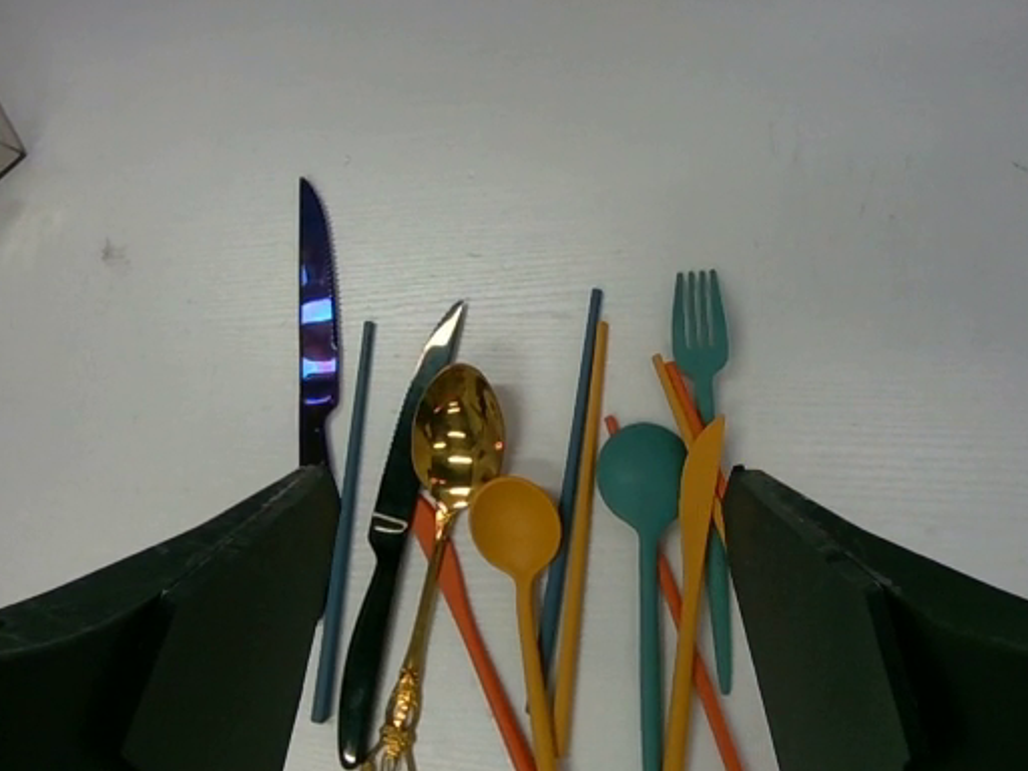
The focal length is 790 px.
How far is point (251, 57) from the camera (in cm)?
41.0
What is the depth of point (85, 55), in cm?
43.6
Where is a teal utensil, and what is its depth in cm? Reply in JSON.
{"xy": [699, 322], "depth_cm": 33.4}
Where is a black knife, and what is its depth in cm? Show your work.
Position in the image: (396, 498)
Edges: (341, 762), (438, 323)
Apparent span = sqrt((438 - 341)^2 + (762 - 323)^2) = 450 px
Physical span ≈ 20.3 cm
Distance = focal length * physical span / apparent span = 790 * 20.3 / 450 = 35.6 cm
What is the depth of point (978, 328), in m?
0.314
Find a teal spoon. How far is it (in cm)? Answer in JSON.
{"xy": [641, 458], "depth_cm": 33.2}
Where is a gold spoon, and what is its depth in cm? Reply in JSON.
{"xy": [458, 428], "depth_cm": 33.2}
